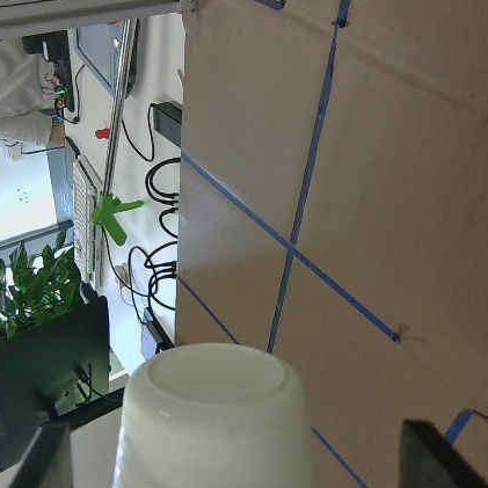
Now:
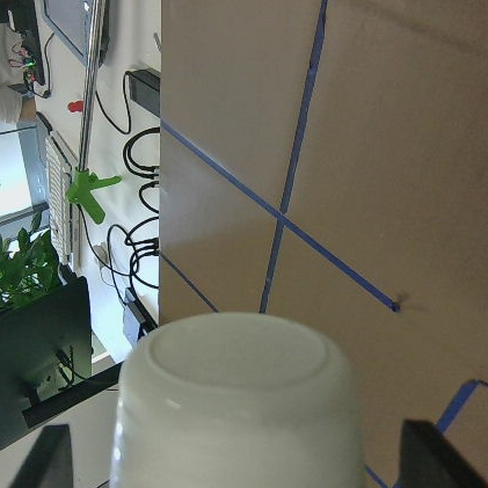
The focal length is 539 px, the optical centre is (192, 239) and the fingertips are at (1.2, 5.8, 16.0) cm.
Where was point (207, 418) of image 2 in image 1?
[186, 427]
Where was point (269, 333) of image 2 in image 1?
[242, 360]
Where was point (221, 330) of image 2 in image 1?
[206, 358]
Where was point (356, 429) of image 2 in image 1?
[308, 436]
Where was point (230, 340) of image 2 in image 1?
[210, 365]
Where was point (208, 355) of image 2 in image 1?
[191, 376]
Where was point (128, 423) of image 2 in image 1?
[129, 427]
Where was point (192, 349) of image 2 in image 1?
[179, 371]
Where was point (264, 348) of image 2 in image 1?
[237, 373]
